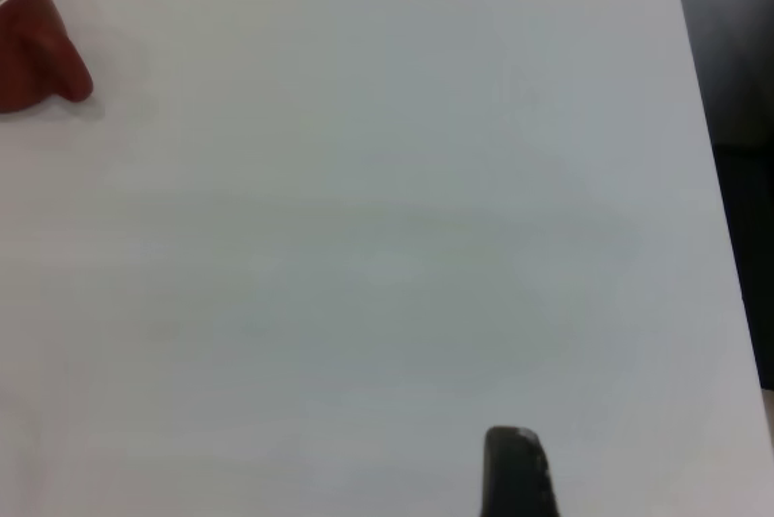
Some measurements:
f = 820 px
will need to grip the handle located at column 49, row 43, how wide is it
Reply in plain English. Best guess: 2.4cm.
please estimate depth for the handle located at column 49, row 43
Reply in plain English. Maybe 52.4cm.
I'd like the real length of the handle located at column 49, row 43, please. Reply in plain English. close to 6.0cm
